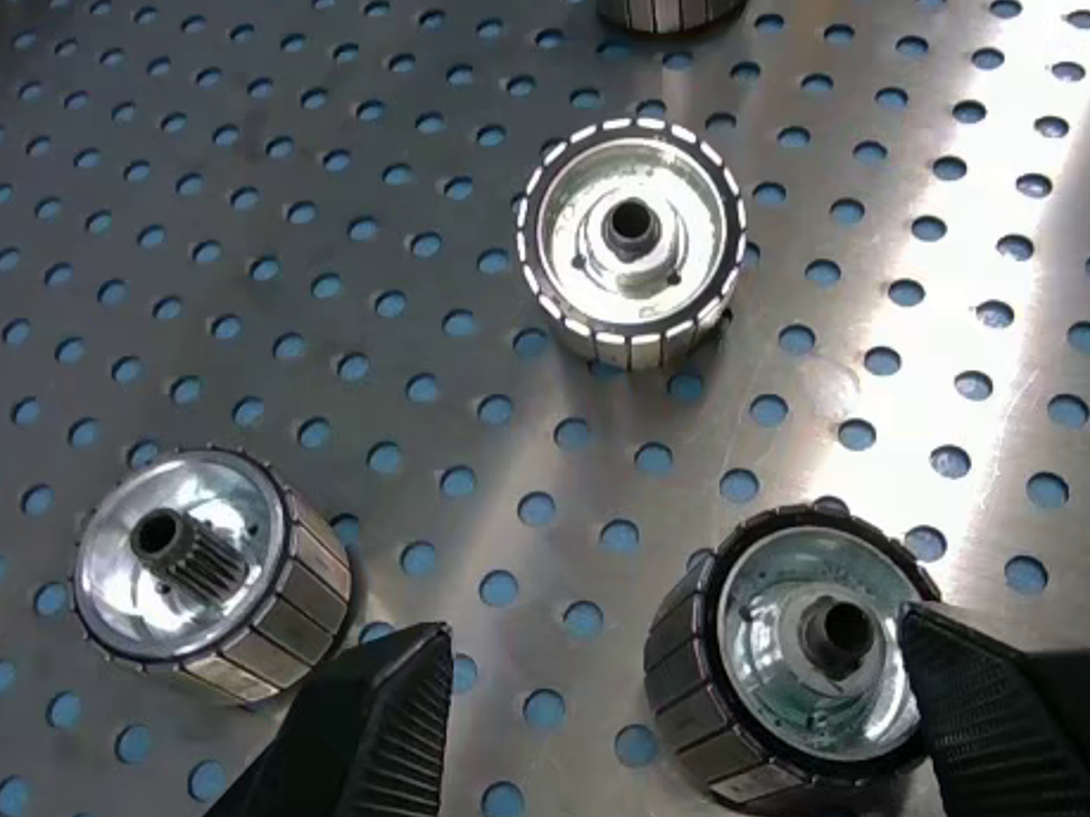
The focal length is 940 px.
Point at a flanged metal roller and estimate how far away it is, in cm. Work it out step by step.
Pixel: (214, 580)
Endpoints: (84, 525), (344, 616)
Size in the image = √((344 − 84)² + (616 − 525)²) = 275 px
Actual size ≈ 4.4 cm
Distance = focal length × actual size / size in the image = 940 × 4.4 / 275 = 15.0 cm
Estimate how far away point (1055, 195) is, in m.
0.177
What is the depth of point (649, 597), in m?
0.158
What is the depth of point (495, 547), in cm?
16.7
